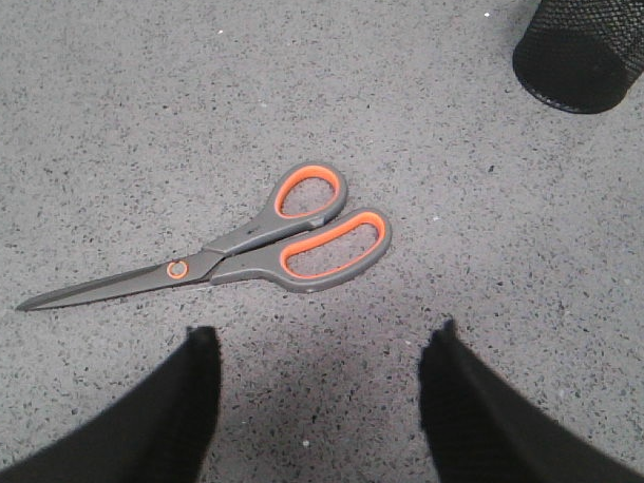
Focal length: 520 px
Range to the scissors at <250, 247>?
0.289 m.

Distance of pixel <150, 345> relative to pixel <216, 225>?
0.075 m.

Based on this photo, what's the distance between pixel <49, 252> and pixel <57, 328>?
0.044 m.

